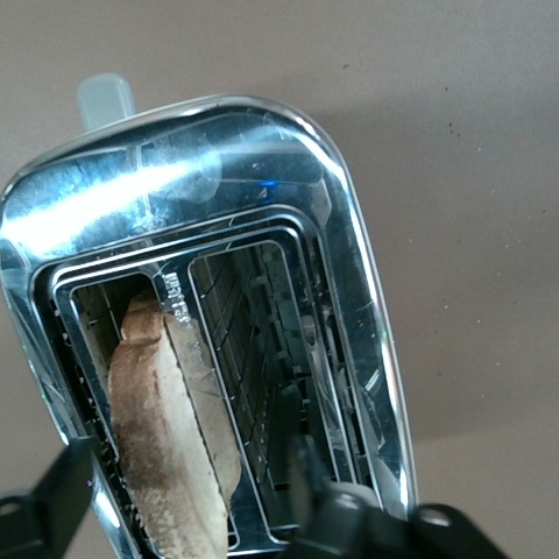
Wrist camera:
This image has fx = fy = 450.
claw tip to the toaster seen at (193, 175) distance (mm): 101
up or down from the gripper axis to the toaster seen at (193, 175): up
